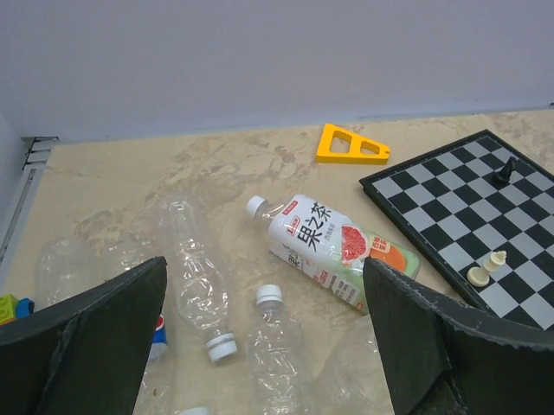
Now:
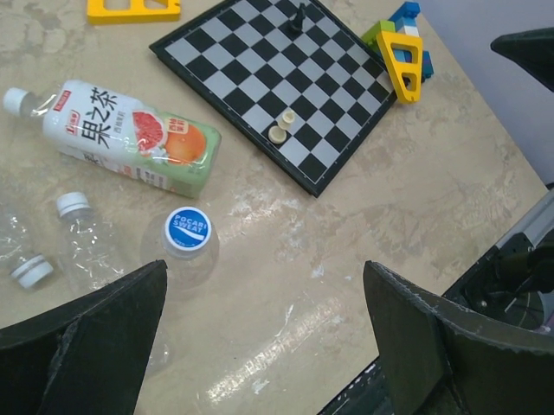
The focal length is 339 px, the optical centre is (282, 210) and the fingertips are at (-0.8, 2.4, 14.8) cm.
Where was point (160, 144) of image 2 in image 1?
[362, 257]
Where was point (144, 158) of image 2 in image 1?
[344, 267]
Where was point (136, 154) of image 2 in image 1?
[338, 262]
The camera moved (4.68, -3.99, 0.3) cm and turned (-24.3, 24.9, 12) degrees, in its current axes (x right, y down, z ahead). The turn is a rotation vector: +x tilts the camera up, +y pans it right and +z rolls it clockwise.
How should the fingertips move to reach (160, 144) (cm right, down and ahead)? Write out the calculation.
Match in image 1: (362, 257)
Lens distortion: small
Corrected for the turn = (362, 257) rotated by (24.3, -24.9, -12) degrees = (204, 107)
Disparity in x = 204 − 160 = 44 px
Pixels from centre = 204 − 282 = -78 px
Depth = (focal length × move right − pixels from centre × move ahead) / disparity = (339 × 4.68 − (-78) × 0.3) / 44 = (1586.52 − (-23.4)) / 44 = 1609.92 / 44 = 36.6 cm
Right of the camera = (x − centre x) × depth / focal length = (160 − 282) × 36.6 / 339 = -13.2 cm
Down from the camera = (y − centre y) × depth / focal length = (144 − 210) × 36.6 / 339 = -7.1 cm
From the fingertips = (right, down, depth) − fingertips = (-13.2, -7.1, 36.6) − (-0.8, 2.4, 14.8) = (-12.4, -9.5, 21.8) cm
Between the fingers? no
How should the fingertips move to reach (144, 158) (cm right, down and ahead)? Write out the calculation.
Match in image 1: (344, 267)
Lens distortion: small
Corrected for the turn = (344, 267) rotated by (24.3, -24.9, -12) degrees = (188, 121)
Disparity in x = 188 − 144 = 44 px
Pixels from centre = 188 − 282 = -94 px
Depth = (focal length × move right − pixels from centre × move ahead) / disparity = (339 × 4.68 − (-94) × 0.3) / 44 = (1586.52 − (-28.2)) / 44 = 1614.72 / 44 = 36.7 cm
Right of the camera = (x − centre x) × depth / focal length = (144 − 282) × 36.7 / 339 = -14.9 cm
Down from the camera = (y − centre y) × depth / focal length = (158 − 210) × 36.7 / 339 = -5.6 cm
From the fingertips = (right, down, depth) − fingertips = (-14.9, -5.6, 36.7) − (-0.8, 2.4, 14.8) = (-14.1, -8.0, 21.9) cm
Between the fingers? no
